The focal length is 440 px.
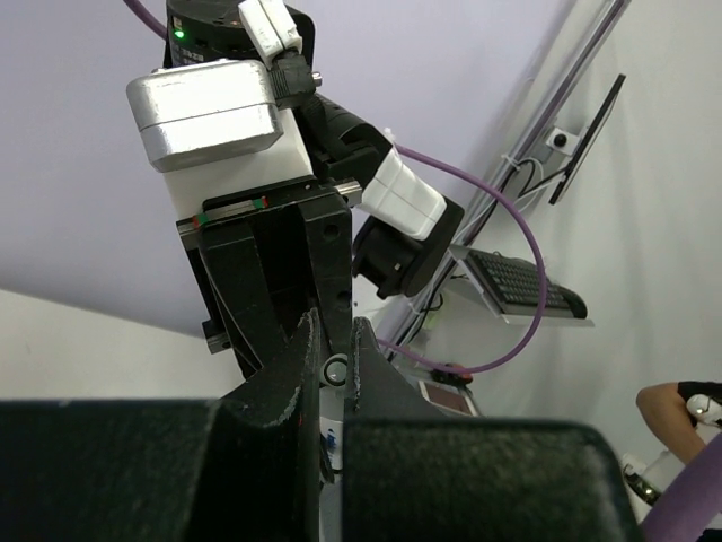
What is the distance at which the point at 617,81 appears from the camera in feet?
2.16

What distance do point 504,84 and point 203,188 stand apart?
80.0 cm

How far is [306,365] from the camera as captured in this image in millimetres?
98

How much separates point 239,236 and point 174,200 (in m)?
0.03

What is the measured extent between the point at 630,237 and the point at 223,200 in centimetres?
124.9

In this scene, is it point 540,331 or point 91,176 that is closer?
point 91,176

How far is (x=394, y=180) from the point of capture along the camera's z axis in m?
0.39

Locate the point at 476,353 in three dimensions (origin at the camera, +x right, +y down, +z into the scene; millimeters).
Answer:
(326, 223, 1229)

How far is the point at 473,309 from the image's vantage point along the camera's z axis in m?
1.14

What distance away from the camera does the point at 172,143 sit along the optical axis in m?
0.13

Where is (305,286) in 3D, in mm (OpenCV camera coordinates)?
(-26, 6, 208)

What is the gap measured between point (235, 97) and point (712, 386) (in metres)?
1.10

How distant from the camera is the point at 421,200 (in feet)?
1.48

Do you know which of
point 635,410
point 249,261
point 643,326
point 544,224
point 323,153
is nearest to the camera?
point 249,261

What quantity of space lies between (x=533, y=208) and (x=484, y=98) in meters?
0.33

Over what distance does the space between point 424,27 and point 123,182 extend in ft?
1.84

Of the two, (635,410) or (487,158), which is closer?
(487,158)

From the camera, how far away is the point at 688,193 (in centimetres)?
113.0

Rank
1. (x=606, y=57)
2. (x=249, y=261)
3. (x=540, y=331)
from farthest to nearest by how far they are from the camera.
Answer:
(x=540, y=331), (x=606, y=57), (x=249, y=261)

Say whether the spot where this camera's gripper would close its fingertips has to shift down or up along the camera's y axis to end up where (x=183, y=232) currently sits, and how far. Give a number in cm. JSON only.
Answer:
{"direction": "up", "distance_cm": 3.4}

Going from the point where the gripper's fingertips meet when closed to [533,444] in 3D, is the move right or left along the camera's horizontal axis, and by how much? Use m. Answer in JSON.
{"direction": "right", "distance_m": 0.019}

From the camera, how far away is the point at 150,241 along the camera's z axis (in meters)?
0.77

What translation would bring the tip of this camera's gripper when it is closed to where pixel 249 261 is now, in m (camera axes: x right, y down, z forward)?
(-0.037, -0.023, 0.024)

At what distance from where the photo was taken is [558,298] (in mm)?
970

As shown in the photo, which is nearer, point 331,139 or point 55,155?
point 331,139

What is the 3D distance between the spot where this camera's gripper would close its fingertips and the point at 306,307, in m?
0.07

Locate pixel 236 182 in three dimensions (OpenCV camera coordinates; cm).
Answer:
(-4.9, -3.7, 17.7)
